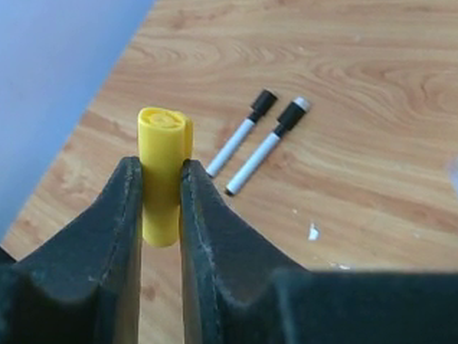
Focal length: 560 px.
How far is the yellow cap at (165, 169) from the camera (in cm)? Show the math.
Actual span ≈ 3.6 cm
Edges: (165, 110), (165, 246)
Apparent span = 246 - 110 = 136 px
Depth = focal length · actual span / apparent span = 560 · 3.6 / 136 = 14.8 cm
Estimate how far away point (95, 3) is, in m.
0.890
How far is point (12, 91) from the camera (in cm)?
83.4
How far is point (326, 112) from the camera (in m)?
0.492
